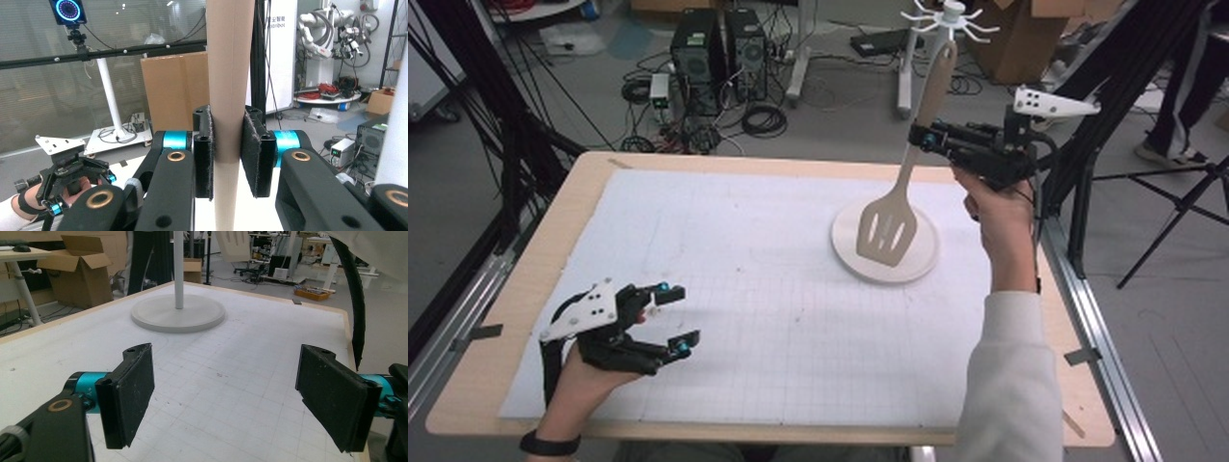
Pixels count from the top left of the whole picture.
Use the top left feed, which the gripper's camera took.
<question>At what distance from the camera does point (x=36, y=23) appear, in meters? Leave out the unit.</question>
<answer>2.191</answer>
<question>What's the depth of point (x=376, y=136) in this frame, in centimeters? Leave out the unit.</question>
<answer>130.8</answer>
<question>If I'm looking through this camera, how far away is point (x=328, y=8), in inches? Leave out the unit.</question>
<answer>97.5</answer>
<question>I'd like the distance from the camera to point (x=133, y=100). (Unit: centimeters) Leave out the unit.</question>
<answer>277.4</answer>
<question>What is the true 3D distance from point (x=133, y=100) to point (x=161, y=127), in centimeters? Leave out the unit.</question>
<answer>86.2</answer>
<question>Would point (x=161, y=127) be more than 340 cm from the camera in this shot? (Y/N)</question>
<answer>N</answer>
